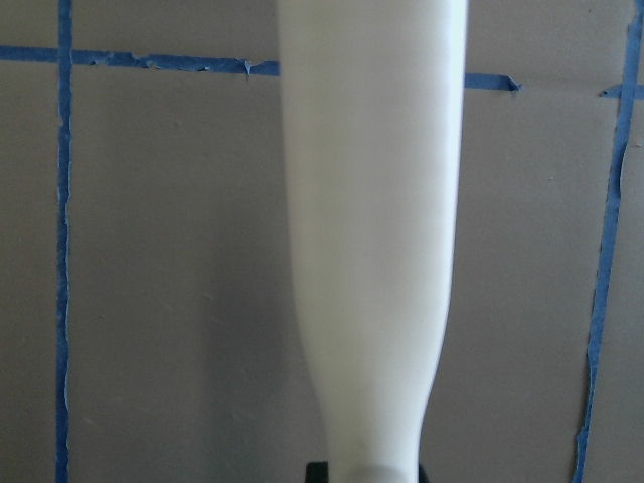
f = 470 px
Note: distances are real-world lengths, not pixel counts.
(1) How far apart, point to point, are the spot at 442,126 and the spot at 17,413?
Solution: Roughly 0.391 metres
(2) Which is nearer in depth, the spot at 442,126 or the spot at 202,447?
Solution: The spot at 442,126
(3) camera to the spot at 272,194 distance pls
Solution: Roughly 0.340 metres
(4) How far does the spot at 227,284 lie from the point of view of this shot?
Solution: Roughly 0.347 metres
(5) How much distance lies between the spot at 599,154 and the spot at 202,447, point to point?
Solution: Roughly 0.369 metres
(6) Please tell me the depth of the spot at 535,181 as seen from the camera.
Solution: Roughly 0.338 metres
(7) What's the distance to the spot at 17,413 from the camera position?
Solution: Roughly 0.356 metres
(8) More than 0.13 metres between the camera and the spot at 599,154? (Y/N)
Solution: Y
